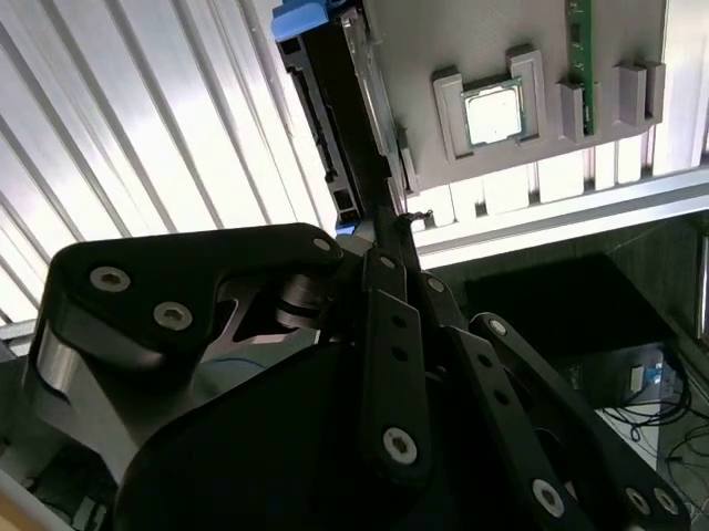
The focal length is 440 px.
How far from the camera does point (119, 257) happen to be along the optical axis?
0.079 m

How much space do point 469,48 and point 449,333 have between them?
0.740ft

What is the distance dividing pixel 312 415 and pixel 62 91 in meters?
0.324

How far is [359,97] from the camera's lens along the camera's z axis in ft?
0.472

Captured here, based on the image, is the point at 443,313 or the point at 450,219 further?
the point at 450,219

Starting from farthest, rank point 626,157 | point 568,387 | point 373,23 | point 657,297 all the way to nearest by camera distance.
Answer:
1. point 657,297
2. point 626,157
3. point 373,23
4. point 568,387

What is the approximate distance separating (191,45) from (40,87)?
0.366 feet

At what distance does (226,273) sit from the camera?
3.53 inches

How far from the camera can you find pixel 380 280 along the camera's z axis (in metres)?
0.109

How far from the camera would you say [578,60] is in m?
0.254

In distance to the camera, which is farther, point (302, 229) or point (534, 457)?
point (302, 229)

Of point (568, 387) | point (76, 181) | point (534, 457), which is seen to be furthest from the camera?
point (76, 181)

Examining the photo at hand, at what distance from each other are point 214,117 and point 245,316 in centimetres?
23.6

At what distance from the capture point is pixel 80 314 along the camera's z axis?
0.226 feet

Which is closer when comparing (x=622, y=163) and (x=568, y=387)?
(x=568, y=387)

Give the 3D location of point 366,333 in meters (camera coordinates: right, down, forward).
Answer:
(0.003, 0.014, 0.085)

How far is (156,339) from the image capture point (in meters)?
0.069

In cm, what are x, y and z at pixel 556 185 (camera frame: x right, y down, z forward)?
(14.8, -5.7, 31.7)

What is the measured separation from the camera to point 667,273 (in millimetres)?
1300

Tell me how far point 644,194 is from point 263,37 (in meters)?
0.289

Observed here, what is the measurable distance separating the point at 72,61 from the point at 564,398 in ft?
1.109

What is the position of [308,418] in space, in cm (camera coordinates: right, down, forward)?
(-0.7, 2.5, 7.1)

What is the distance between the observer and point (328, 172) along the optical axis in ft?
0.519
